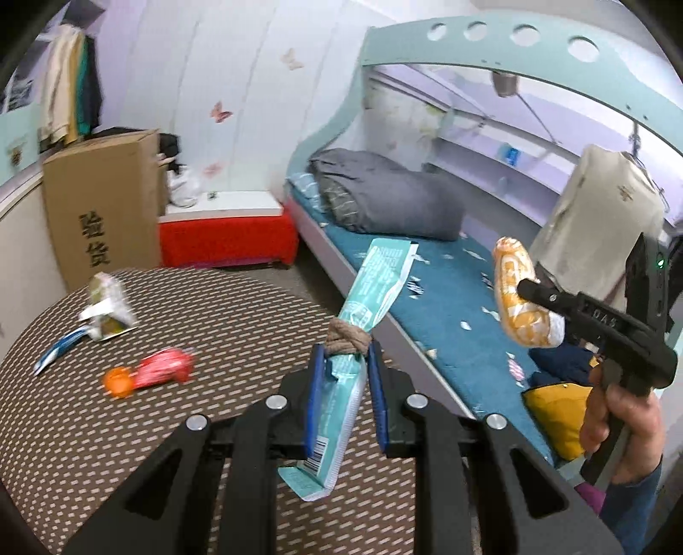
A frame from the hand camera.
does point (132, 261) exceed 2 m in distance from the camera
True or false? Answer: False
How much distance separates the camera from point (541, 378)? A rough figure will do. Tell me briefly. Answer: Along the camera's viewing axis, point (541, 378) is 0.66 m out.
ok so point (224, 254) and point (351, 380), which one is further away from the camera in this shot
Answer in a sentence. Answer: Out of point (224, 254) and point (351, 380), the one further from the camera is point (224, 254).
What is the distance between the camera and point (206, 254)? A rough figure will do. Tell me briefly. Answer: The z-distance from the camera to point (206, 254) is 1.28 m.
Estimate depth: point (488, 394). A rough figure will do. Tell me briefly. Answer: The z-distance from the camera to point (488, 394) is 0.63 m.
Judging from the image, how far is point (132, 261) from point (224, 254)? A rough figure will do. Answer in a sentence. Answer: The vector from point (132, 261) to point (224, 254) has a length of 0.59 m.
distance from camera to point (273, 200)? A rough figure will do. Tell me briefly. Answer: The scene depth at point (273, 200) is 1.48 m.
